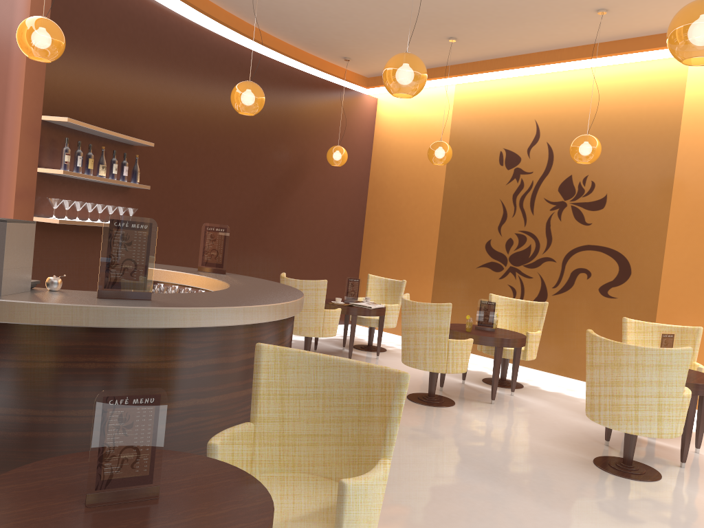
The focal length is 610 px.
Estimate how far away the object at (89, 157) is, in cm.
567.1
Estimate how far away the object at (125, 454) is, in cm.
180.5
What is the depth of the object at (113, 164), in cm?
600.4
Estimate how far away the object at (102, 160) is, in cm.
585.3
